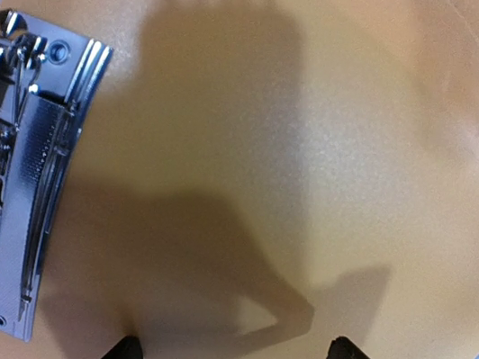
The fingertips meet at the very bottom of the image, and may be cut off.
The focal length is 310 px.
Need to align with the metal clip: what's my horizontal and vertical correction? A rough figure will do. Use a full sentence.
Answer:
Getting the TCP in line with the metal clip takes 0.05 metres left and 0.09 metres up.
